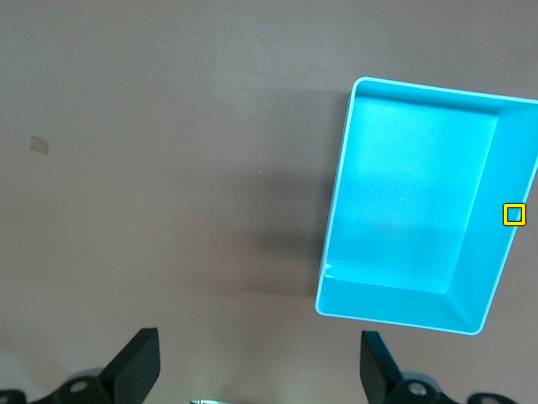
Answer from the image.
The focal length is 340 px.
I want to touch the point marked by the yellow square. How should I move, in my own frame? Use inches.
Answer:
12.1 inches to the right, 1.1 inches up, 10.9 inches forward
